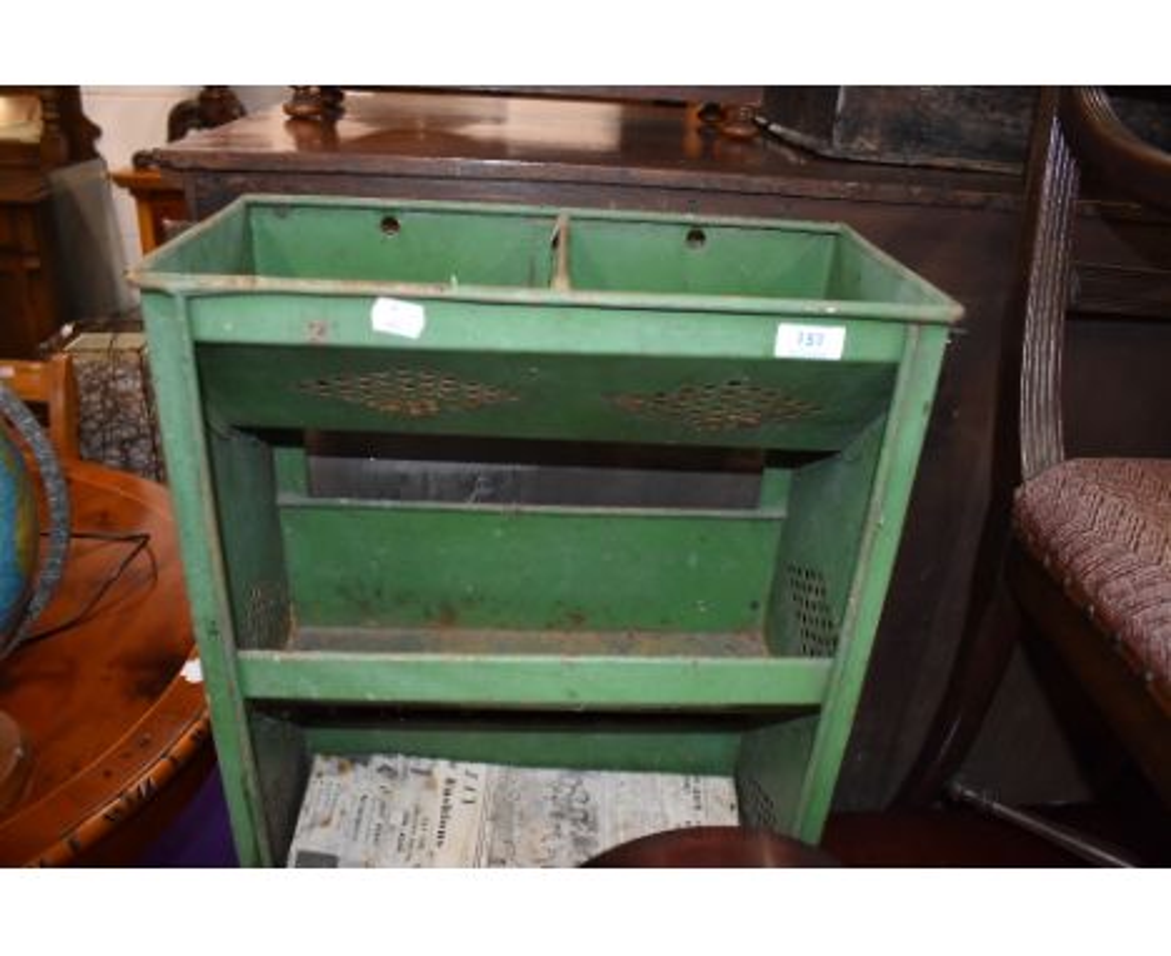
the newspaper observed depth = 1047 mm
the lower shelf compartment located at 539,674 tip-to-tip length = 392 mm
true length of the newspaper = 370 mm
sensor-to-lower shelf compartment located at 539,674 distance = 818 mm
